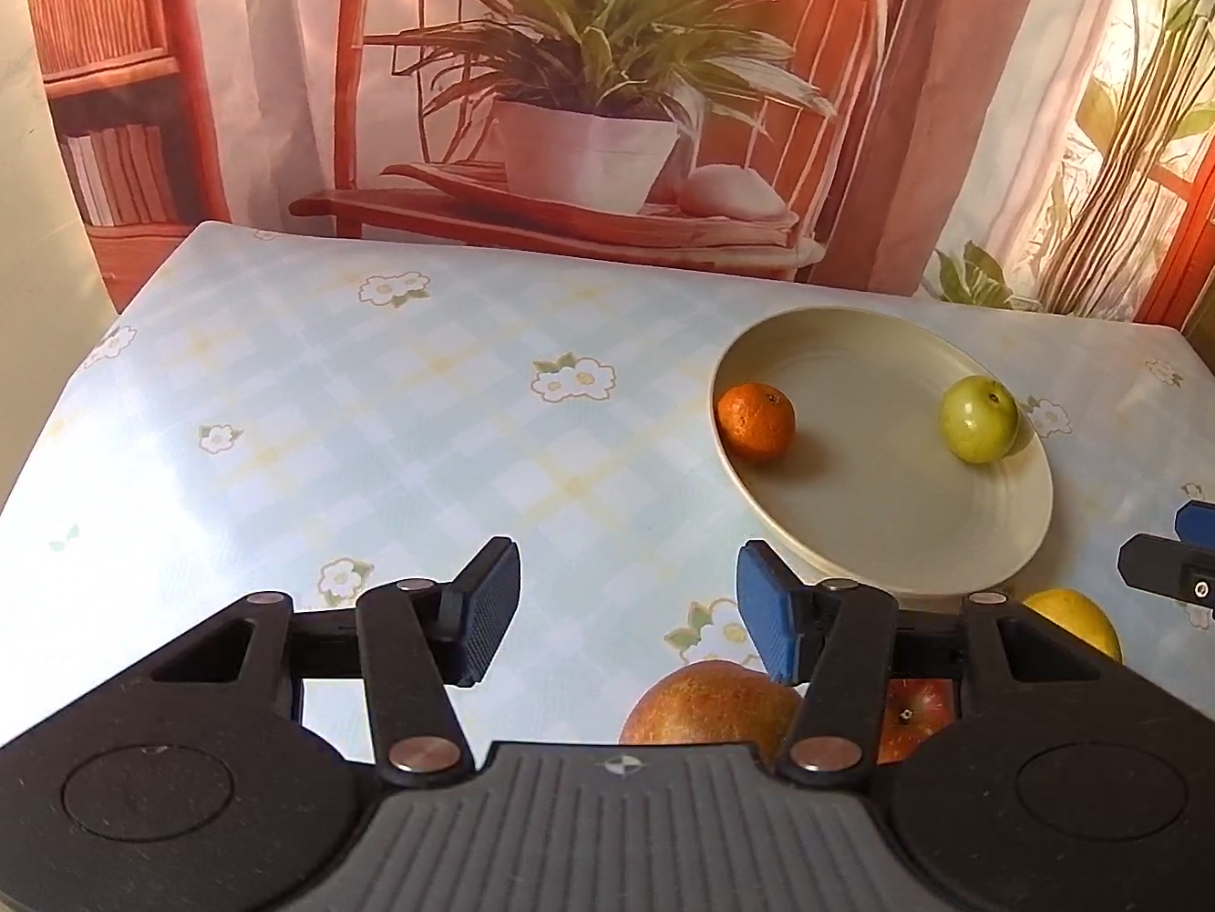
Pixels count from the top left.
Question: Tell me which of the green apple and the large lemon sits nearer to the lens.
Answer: the large lemon

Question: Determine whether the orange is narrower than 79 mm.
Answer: yes

